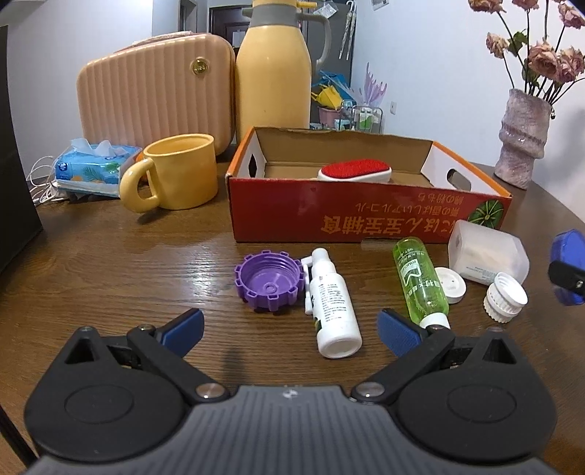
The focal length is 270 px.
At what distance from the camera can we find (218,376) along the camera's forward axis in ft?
0.519

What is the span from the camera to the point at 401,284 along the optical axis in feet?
0.716

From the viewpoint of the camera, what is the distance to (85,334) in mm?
74

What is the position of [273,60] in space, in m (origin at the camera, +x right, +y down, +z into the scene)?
(-0.030, -0.299, 0.372)

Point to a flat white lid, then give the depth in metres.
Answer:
(450,284), 0.218 metres

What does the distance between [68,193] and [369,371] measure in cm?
49.5

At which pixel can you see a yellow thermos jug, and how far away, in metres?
(274,69), 0.381 metres

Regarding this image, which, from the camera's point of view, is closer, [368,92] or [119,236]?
[119,236]

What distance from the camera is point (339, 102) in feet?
7.522

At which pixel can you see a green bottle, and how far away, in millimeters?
(421,281), 194 millimeters

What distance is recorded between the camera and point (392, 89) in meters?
1.622

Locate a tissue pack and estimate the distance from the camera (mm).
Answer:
(93, 164), 315 mm

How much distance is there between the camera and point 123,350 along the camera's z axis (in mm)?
80

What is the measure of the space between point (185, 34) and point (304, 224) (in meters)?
0.450

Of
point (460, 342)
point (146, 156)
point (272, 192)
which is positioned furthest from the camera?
point (146, 156)

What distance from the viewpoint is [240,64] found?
1.260 ft

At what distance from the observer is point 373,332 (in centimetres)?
19.0

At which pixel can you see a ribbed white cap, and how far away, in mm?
[505, 298], 178 mm

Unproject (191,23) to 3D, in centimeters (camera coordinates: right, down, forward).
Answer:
(-142.7, -314.3, 275.0)

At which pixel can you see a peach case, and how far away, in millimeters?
[157,91], 369 millimeters

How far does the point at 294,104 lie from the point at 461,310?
15.82 inches

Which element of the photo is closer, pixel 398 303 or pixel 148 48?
pixel 398 303

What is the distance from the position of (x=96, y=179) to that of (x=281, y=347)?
0.363 metres
